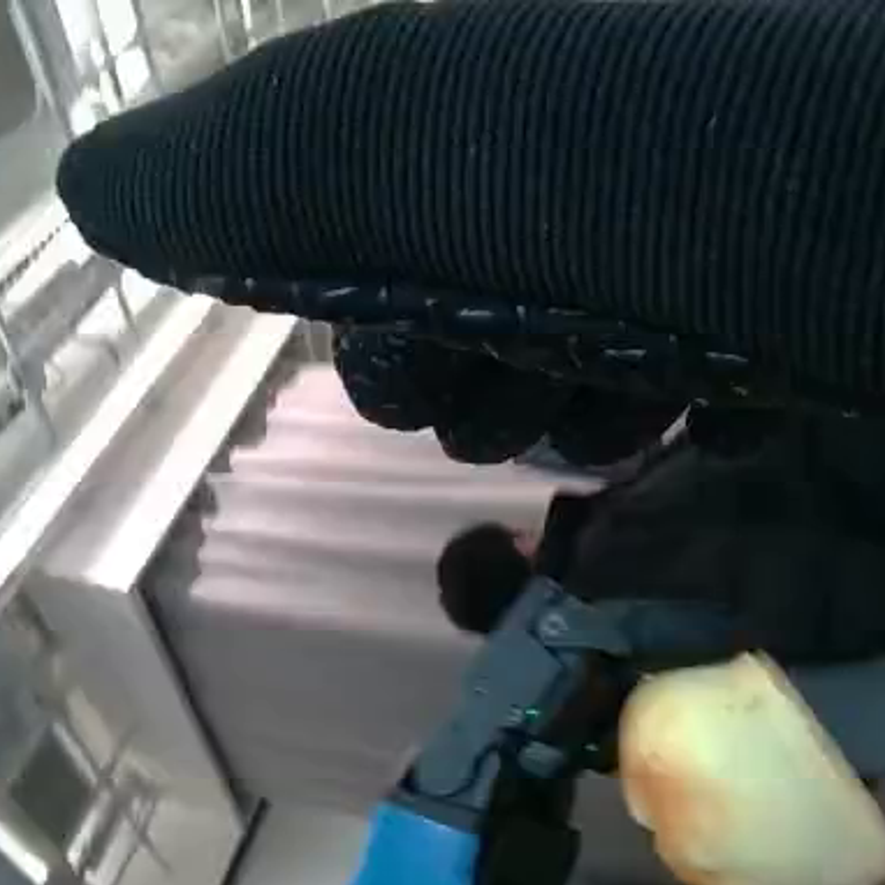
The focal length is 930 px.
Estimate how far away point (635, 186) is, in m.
0.080
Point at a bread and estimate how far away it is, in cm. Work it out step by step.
Position in the image: (754, 805)
Edges: (658, 854), (828, 737)
Span in pixels = sqrt((828 - 658)^2 + (854 - 737)^2) = 206 px
Physical span ≈ 4.3 cm
Distance from the camera = focal length * physical span / span in pixels = 930 * 4.3 / 206 = 19.4 cm
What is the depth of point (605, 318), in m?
0.085
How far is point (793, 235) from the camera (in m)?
0.078
